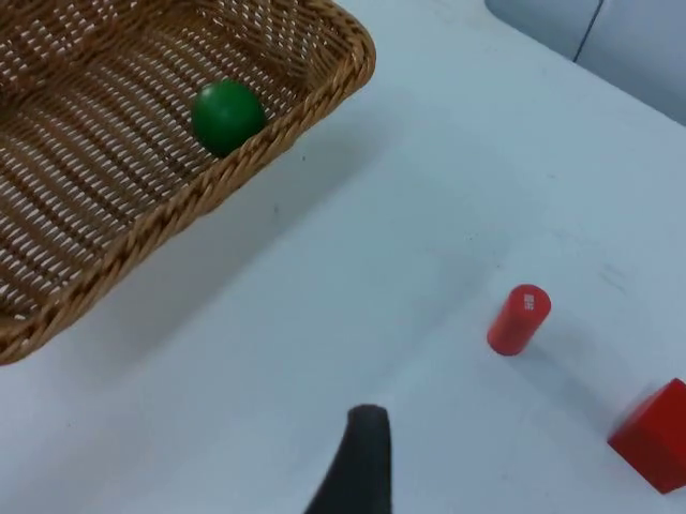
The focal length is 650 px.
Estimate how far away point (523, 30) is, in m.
0.723
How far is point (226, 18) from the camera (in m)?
0.576
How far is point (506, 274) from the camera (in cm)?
53.0
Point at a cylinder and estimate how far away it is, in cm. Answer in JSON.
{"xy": [520, 319], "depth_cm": 44.7}
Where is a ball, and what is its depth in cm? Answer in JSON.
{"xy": [227, 117], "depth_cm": 45.7}
